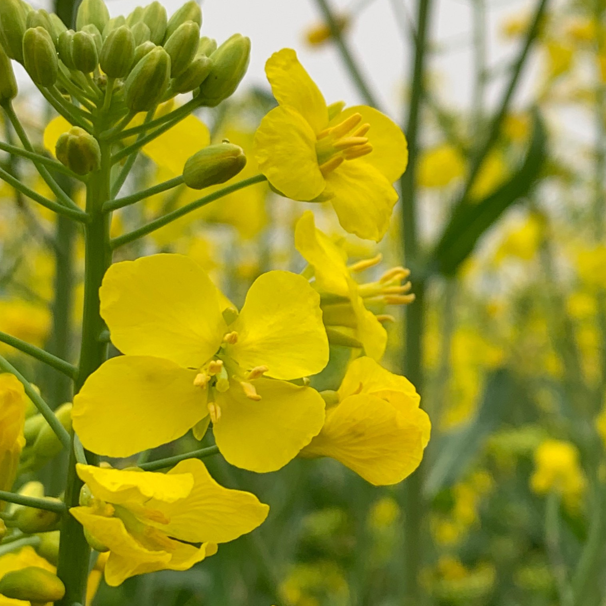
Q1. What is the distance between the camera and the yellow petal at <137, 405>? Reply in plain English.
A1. It's about 11.1 cm away.

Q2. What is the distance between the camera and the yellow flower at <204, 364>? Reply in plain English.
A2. It's about 11.6 cm away.

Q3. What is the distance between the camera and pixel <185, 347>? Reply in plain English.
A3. It's about 11.5 cm away.

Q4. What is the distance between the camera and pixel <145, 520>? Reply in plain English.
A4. It's about 11.1 cm away.

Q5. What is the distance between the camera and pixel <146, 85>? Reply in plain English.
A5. It's about 11.8 cm away.

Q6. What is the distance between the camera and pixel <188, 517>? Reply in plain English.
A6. It's about 11.1 cm away.

